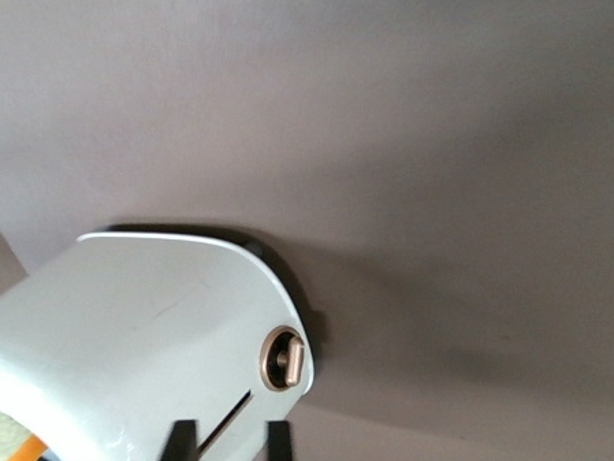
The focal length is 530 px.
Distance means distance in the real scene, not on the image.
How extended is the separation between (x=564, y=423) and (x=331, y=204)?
171 millimetres

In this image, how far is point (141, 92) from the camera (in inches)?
12.82

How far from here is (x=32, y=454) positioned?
26.4 centimetres

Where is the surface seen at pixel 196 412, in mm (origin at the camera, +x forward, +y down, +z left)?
(263, 93, 57)

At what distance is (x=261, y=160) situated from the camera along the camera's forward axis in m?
0.303

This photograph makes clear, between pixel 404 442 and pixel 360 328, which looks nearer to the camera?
pixel 360 328

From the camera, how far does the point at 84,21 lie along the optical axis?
0.321m

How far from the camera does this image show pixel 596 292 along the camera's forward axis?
241 mm

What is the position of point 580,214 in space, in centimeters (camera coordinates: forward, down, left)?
(22.7, -0.7, -11.3)

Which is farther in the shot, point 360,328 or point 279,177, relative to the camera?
point 360,328

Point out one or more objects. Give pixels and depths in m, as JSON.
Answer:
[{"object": "toaster", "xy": [140, 339], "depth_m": 0.267}]

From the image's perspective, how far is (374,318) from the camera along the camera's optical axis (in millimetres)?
321

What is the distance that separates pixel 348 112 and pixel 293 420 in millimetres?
276

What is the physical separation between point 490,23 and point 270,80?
0.109m

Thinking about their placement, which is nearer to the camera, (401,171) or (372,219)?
(401,171)

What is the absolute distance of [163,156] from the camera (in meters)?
0.346

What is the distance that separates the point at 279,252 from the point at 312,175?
6.6 cm

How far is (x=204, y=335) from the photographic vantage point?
27.9 cm
